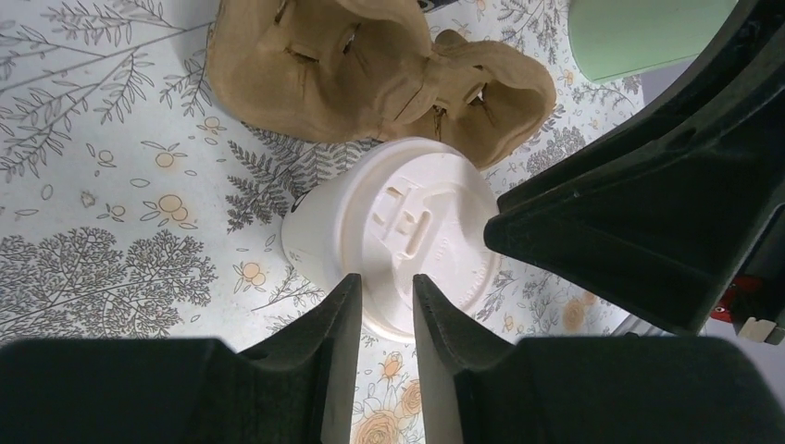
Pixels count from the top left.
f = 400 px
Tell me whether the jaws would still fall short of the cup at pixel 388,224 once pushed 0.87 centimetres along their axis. yes
